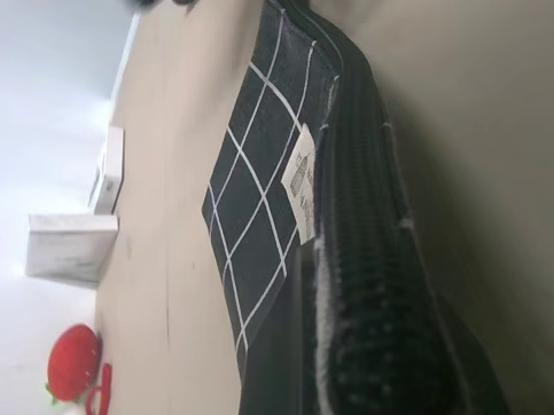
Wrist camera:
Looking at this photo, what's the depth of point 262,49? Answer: About 193 millimeters
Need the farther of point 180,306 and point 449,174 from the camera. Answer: Point 180,306
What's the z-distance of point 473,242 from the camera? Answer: About 100 millimeters
